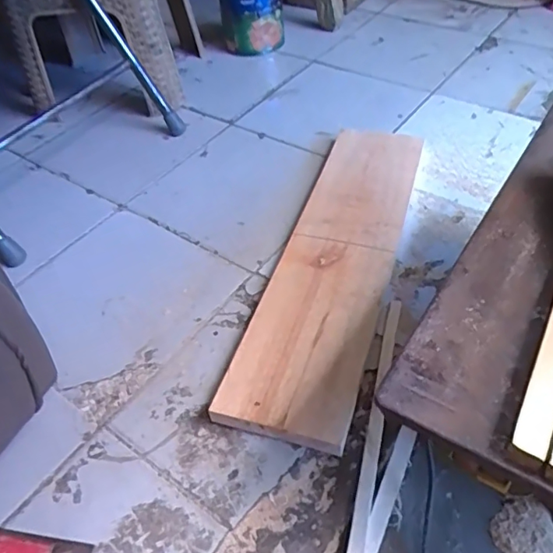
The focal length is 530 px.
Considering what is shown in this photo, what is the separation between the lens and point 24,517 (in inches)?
23.27

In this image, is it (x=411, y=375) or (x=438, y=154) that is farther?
(x=438, y=154)

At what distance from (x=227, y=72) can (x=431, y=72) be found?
0.461 m

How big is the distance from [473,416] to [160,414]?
1.332 ft

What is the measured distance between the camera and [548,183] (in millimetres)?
528

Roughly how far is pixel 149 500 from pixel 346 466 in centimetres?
22.0

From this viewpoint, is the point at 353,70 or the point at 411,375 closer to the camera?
the point at 411,375

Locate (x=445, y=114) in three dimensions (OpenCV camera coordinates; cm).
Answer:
(33.1, -31.7, 103.2)

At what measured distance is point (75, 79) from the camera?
1425mm

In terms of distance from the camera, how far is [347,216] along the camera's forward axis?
833mm

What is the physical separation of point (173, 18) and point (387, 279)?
1048 millimetres

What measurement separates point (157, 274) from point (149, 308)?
0.219 feet

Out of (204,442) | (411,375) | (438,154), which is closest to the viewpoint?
(411,375)

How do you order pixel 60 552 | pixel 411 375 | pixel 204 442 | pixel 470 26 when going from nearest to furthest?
pixel 411 375 < pixel 60 552 < pixel 204 442 < pixel 470 26

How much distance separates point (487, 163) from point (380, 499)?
24.40 inches

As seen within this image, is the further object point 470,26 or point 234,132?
point 470,26

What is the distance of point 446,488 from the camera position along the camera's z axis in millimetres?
582

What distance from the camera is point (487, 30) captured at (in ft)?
4.165

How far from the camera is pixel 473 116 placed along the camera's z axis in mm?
1030

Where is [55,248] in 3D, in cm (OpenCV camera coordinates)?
(-36.6, -4.6, 89.0)

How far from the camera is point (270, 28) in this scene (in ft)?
4.201

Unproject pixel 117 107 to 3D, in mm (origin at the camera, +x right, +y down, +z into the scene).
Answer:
(-348, -370, 1169)

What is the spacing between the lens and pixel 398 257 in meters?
0.793
